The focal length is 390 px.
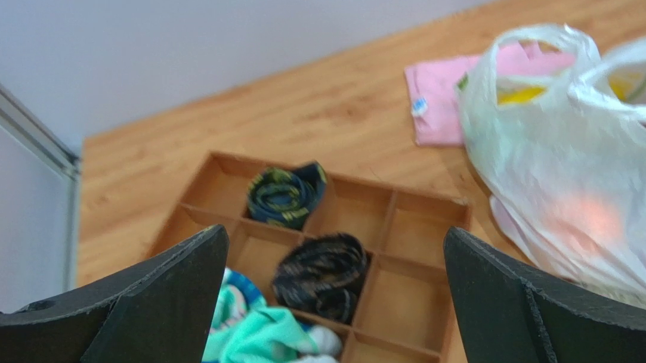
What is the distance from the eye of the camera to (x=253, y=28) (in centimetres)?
62.0

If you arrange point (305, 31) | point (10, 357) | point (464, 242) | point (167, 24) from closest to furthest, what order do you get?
point (10, 357), point (464, 242), point (167, 24), point (305, 31)

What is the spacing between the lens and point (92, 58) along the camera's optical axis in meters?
0.579

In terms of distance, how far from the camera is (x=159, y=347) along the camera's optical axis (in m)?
0.094

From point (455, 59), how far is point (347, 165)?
256 millimetres

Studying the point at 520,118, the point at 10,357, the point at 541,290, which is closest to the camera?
the point at 10,357

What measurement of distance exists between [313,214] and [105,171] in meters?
0.366

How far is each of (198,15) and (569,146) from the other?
521 millimetres

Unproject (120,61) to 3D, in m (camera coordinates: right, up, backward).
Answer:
(-0.305, 0.181, -0.595)

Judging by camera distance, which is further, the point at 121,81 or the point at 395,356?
the point at 121,81

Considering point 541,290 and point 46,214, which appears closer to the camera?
point 541,290

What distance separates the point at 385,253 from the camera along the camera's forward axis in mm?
408

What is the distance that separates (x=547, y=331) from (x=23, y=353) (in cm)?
8.9

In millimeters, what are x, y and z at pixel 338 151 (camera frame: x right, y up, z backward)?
(23, 43, -559)

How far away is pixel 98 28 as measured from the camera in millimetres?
553

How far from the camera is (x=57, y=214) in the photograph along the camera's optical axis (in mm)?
610

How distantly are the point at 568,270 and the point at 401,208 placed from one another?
0.189m

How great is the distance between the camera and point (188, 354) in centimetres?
11.1

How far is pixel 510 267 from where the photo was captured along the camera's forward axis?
0.099m

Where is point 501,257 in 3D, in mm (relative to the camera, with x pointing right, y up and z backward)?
(51, -22, -108)

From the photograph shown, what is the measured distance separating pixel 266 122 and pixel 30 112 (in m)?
0.361

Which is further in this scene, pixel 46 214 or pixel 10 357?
pixel 46 214

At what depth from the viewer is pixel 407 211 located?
47.6 centimetres
